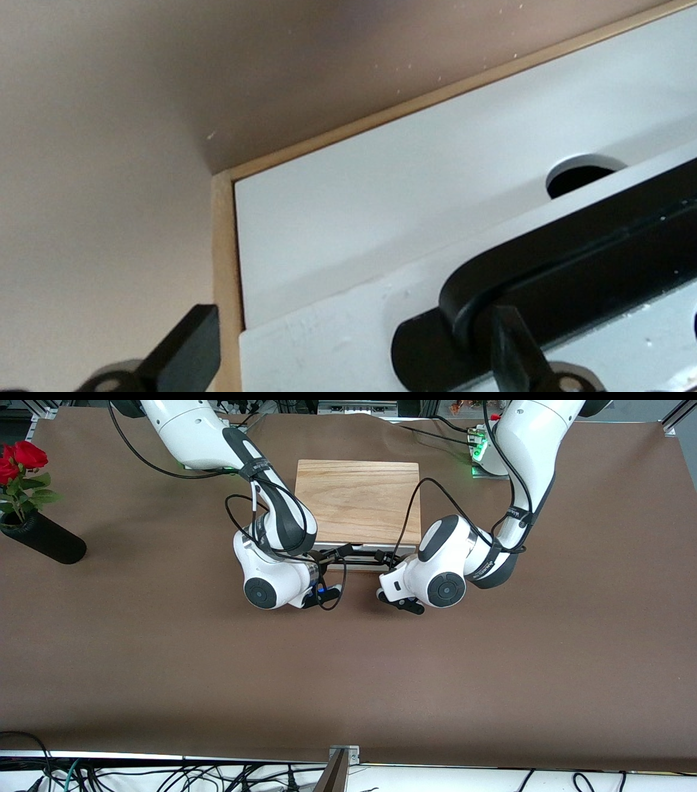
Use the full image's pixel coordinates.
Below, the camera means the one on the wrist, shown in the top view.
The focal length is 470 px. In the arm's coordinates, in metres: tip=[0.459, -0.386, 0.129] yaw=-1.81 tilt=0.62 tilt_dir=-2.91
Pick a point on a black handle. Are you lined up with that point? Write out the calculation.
Black handle: at (599, 268)
Going straight down, the gripper lands at: (295, 116)
Offset right in the image ≈ 0.087 m
Offset up in the image ≈ 0.009 m (measured parallel to the ground, though from here the point appears below the landing spot)
Image right, in the arm's axes = (cos(yaw), sin(yaw)) = (cos(-1.81), sin(-1.81)) = (-0.237, -0.972)
Image up, in the arm's axes = (-sin(yaw), cos(yaw)) = (0.972, -0.237)
Move = offset right × image right + offset up × image up = 0.087 × (-0.237, -0.972) + 0.009 × (0.972, -0.237) = (-0.012, -0.087) m
New position = tip + move = (0.459, -0.386) + (-0.012, -0.087) = (0.447, -0.473) m
Length of the move = √((-0.012)² + (-0.087)²) = 0.088 m
Lined up (within 0.02 m)? 0.088 ≥ 0.02, so no
